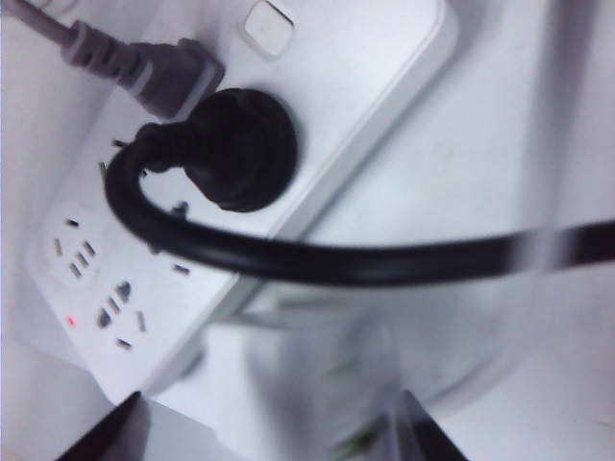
Whether the small grey plug at (144, 72) is to the gripper's right. True or false? -> false
How much should the end effector move right or left, up or down, and forward or back to get to the black round plug at (235, 150)? -> 15 millimeters left, 35 millimeters up, 58 millimeters forward
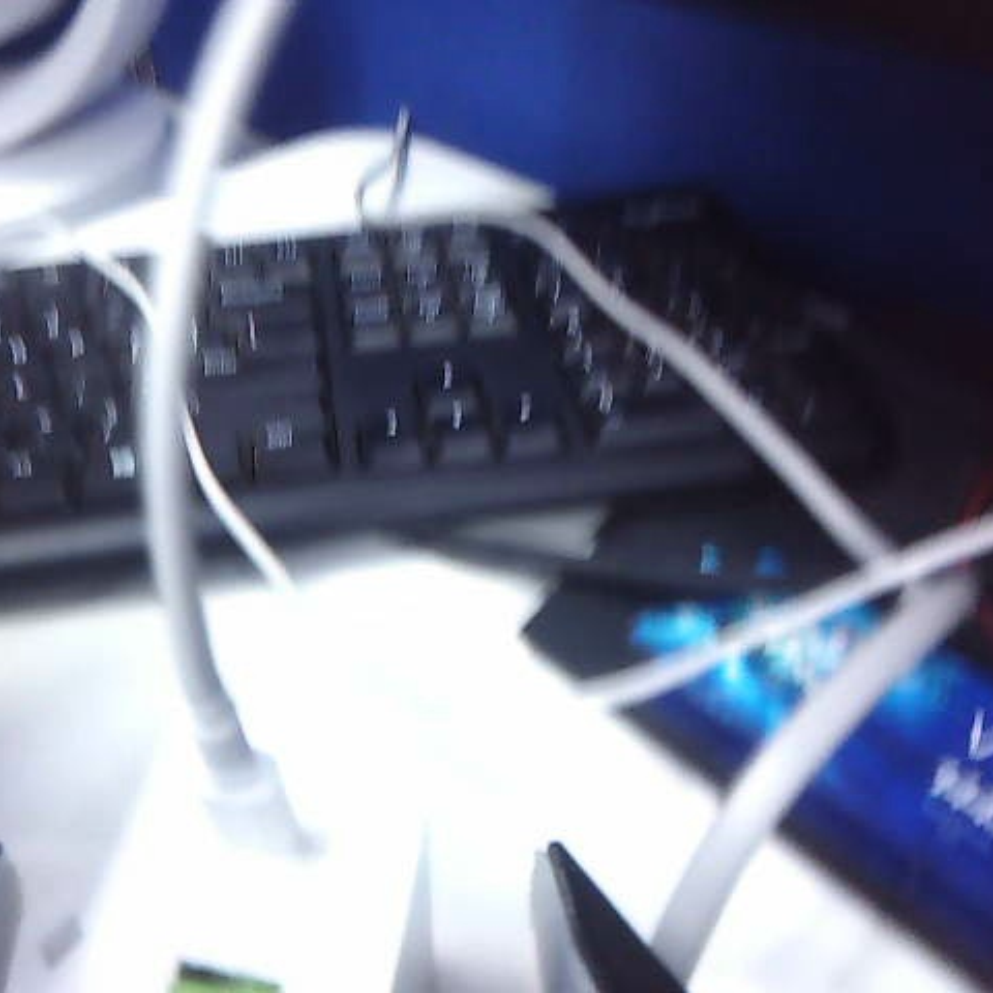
Whether the keyboard at (209, 396) is to the gripper's right. True or false? -> false
